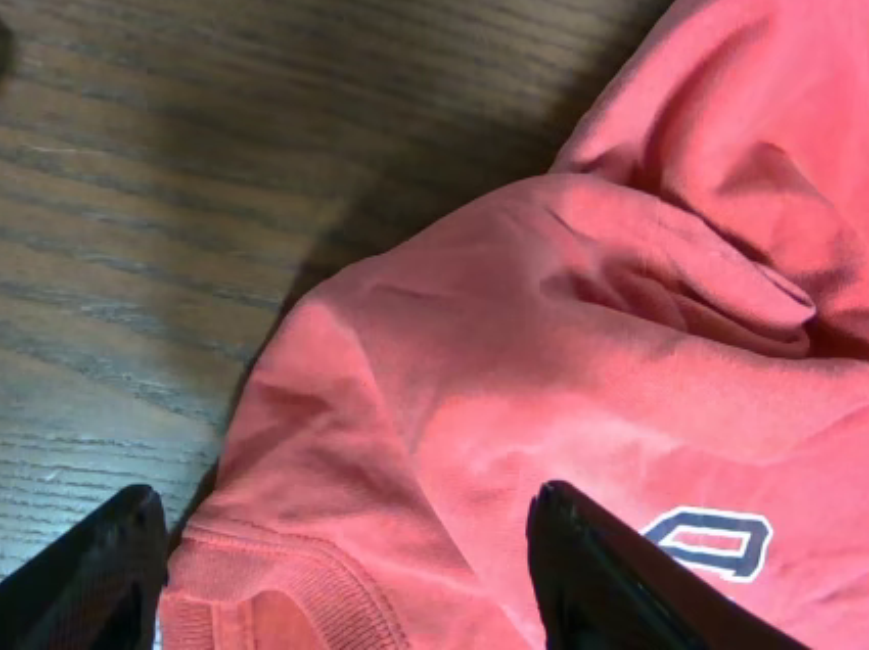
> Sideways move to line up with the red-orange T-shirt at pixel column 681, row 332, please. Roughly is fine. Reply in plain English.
Around 8 cm to the right.
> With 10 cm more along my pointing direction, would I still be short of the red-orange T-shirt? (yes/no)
no
